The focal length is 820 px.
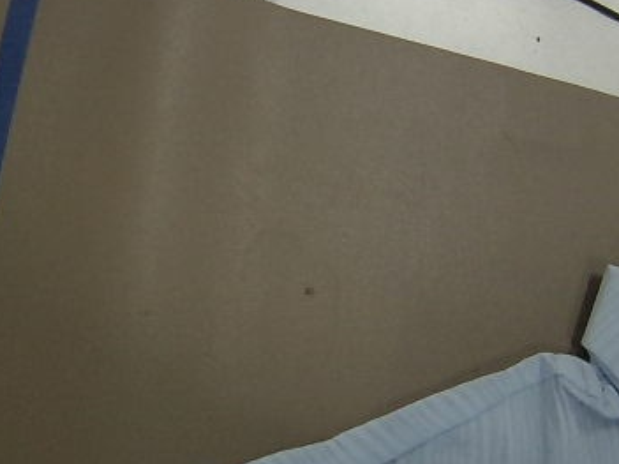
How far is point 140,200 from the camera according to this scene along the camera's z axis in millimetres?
286

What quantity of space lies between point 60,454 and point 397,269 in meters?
0.141

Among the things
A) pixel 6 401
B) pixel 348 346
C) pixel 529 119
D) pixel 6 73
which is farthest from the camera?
pixel 529 119

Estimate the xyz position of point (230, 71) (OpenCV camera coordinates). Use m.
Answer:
(-0.031, -0.062, 0.314)

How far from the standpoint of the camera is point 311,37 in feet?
1.095

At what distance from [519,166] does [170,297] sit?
16.2cm

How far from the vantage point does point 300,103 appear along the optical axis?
0.323m

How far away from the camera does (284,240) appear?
0.997 ft

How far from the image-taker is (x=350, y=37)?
341 mm

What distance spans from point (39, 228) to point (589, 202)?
0.751 ft

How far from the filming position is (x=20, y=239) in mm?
266

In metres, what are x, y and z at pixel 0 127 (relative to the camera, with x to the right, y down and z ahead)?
(-0.107, -0.036, 0.274)

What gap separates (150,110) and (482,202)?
140mm

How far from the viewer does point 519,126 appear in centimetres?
36.1

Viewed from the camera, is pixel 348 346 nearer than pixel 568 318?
Yes

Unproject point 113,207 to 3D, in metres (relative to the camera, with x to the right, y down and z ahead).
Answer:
(-0.068, -0.009, 0.281)

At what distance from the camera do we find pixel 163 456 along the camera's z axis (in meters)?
0.265

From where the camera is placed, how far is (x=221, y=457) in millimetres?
273

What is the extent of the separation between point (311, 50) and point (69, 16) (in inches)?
3.82

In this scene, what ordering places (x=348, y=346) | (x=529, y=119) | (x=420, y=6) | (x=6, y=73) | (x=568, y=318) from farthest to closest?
(x=420, y=6) → (x=529, y=119) → (x=568, y=318) → (x=348, y=346) → (x=6, y=73)

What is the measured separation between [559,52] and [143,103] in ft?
1.060

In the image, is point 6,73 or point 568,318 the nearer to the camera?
point 6,73

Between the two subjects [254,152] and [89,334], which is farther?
[254,152]
